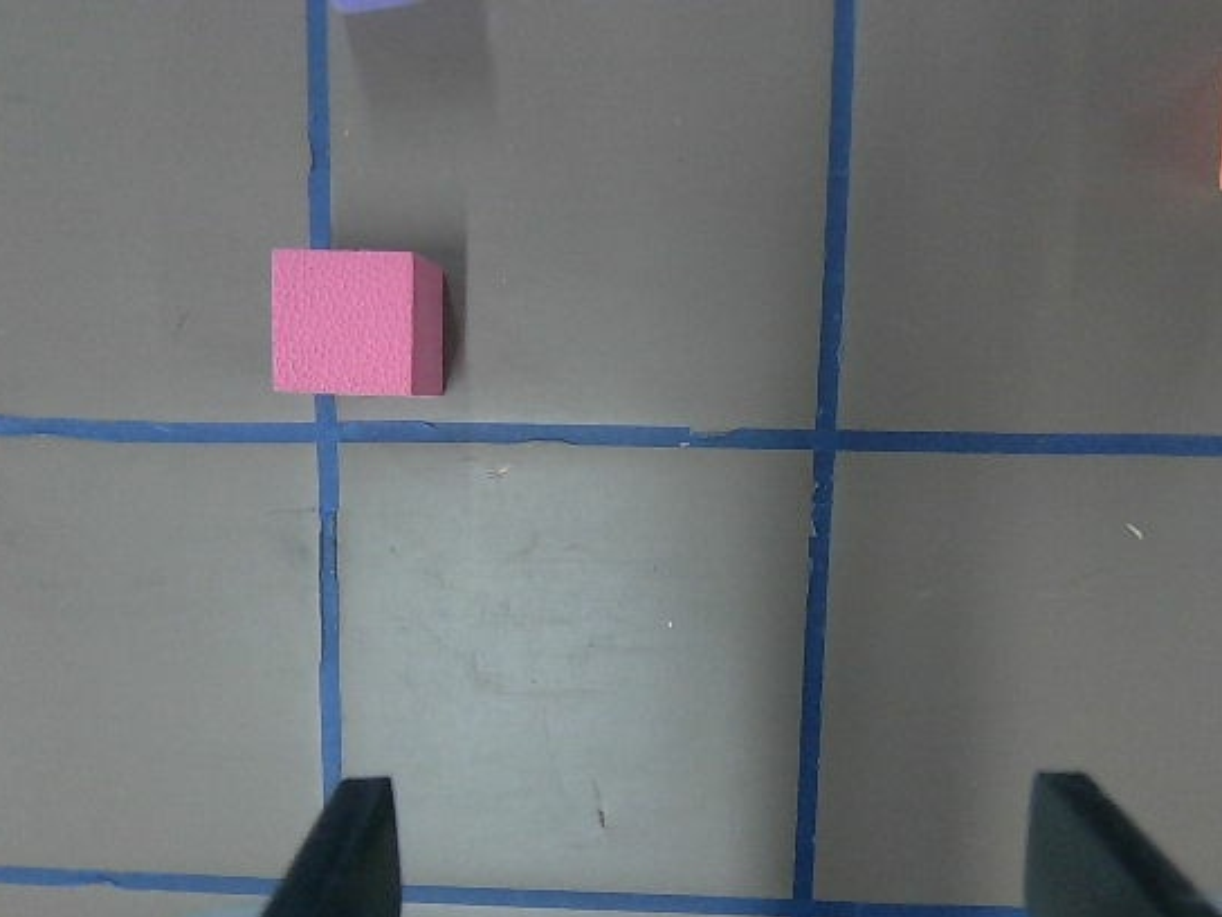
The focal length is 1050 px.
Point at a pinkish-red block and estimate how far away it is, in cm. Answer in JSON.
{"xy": [356, 313], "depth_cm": 44.0}
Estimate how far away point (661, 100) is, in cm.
47.7
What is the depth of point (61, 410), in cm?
51.3
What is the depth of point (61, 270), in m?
0.50
